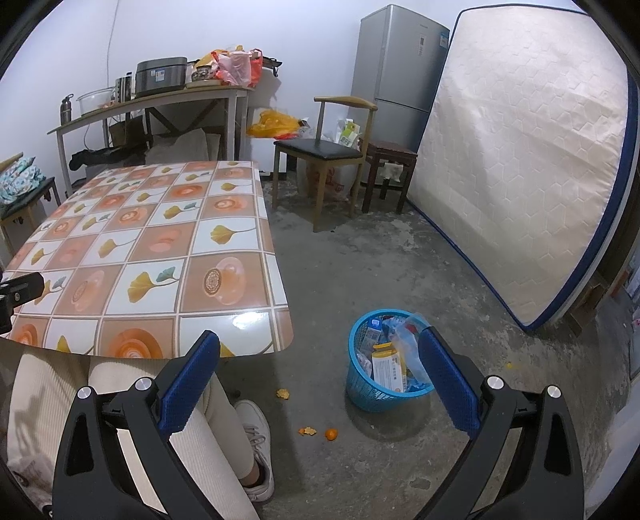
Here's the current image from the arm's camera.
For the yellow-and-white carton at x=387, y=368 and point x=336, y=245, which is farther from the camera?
point x=336, y=245
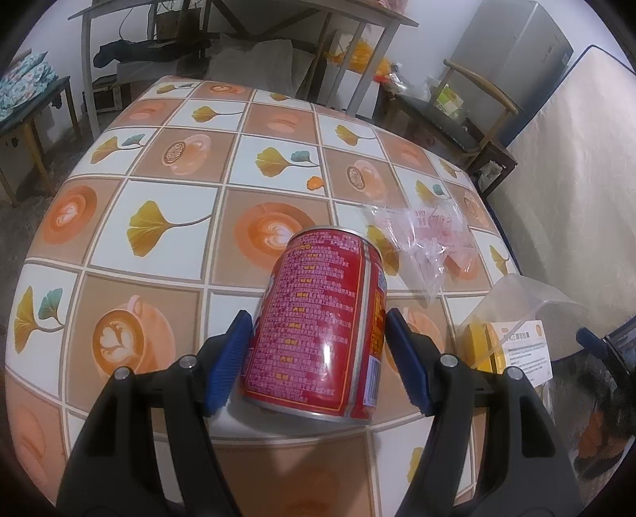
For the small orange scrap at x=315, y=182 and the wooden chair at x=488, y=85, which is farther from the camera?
the wooden chair
